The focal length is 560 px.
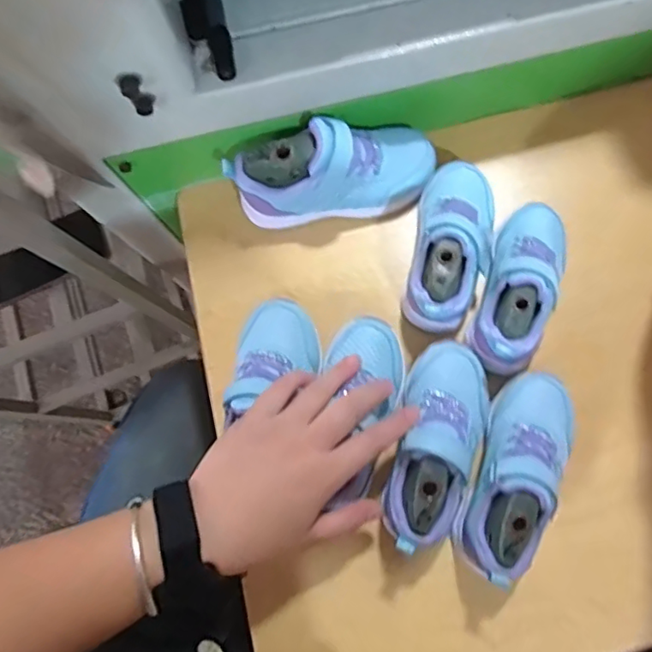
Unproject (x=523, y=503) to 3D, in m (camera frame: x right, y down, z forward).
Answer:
(0.139, 0.122, 0.395)

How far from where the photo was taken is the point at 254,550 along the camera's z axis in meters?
0.380

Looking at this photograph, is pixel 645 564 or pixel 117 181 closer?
pixel 645 564

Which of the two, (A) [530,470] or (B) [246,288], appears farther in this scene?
(B) [246,288]

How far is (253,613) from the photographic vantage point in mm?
467

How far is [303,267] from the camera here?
0.526 meters

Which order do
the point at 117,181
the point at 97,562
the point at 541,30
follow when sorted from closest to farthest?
the point at 97,562 < the point at 541,30 < the point at 117,181

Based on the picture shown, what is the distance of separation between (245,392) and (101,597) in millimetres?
143

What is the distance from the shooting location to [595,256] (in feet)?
1.679

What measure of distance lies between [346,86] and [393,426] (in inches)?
10.84

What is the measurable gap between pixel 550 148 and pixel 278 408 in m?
0.373

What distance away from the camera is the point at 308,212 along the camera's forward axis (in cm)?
50.6

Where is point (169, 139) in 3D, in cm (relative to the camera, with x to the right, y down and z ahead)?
(-12.7, -15.7, 46.6)

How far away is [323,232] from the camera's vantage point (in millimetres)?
529

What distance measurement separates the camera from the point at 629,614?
17.23 inches

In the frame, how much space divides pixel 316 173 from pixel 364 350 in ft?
0.501

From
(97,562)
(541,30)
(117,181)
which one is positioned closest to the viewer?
(97,562)

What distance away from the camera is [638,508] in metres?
0.458

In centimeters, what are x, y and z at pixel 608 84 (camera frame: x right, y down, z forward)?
(29.1, -24.8, 51.8)

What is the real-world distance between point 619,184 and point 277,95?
0.343 m

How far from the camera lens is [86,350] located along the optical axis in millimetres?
933

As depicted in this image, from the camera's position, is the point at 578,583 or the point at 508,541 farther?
the point at 578,583

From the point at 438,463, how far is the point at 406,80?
1.016ft
